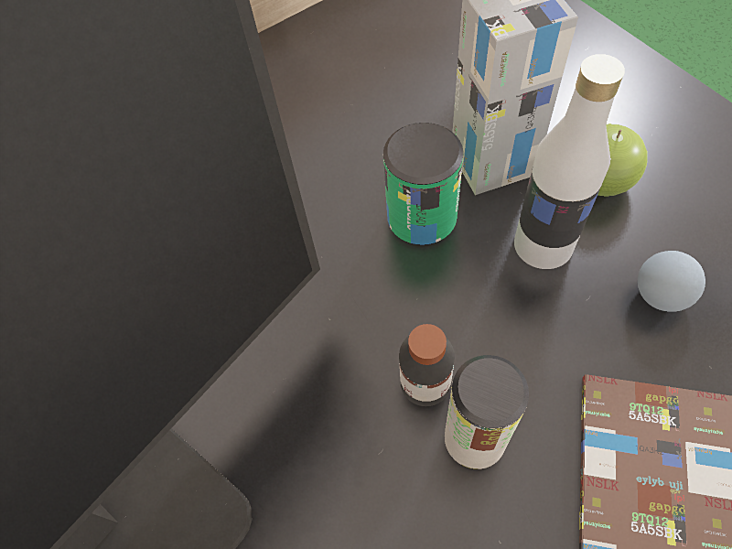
Estimate the distance between the camera and the bottle at pixel (x=426, y=365). Give it in mm.
496

Q: distance between the box at pixel (x=508, y=84) and the bottle at pixel (x=426, y=365) in mm?
257

Give me the depth of the can at pixel (x=423, y=182). Give it in mm.
554

For this image, determine the depth of the box at pixel (x=508, y=84). Give it in mm.
544

In this photo, does the spot at pixel (x=583, y=547) lie less than 900 millimeters from the point the shot was taken from?
Yes.

Which of the spot at pixel (x=75, y=102) and the spot at pixel (x=559, y=102) is at the greater distance from the camera?
spot at pixel (x=559, y=102)

What distance separates the spot at pixel (x=599, y=368) from the camera in mm?
568

